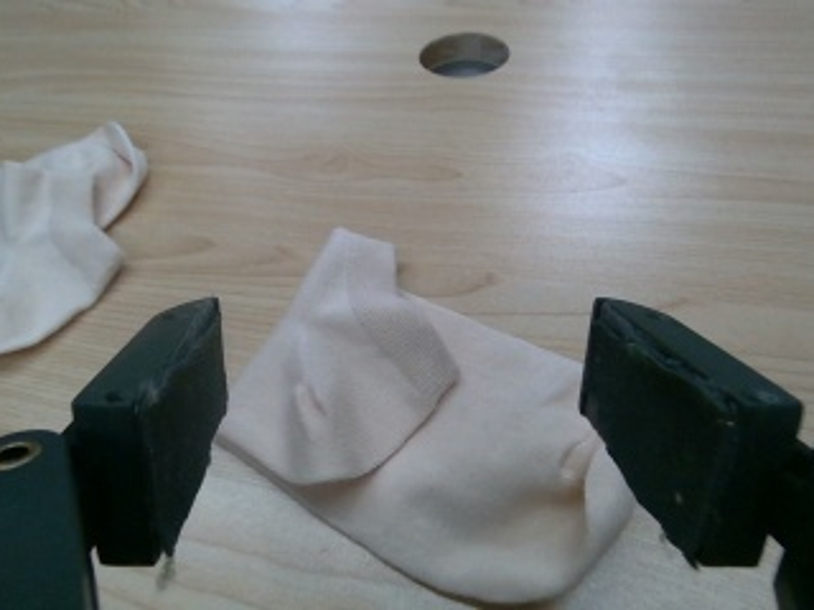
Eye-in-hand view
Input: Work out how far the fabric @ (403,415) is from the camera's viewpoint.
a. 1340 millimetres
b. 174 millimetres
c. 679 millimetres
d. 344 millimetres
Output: b
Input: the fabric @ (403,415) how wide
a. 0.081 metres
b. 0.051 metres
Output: a
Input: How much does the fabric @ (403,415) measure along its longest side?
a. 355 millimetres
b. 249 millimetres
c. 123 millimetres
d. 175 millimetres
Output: c
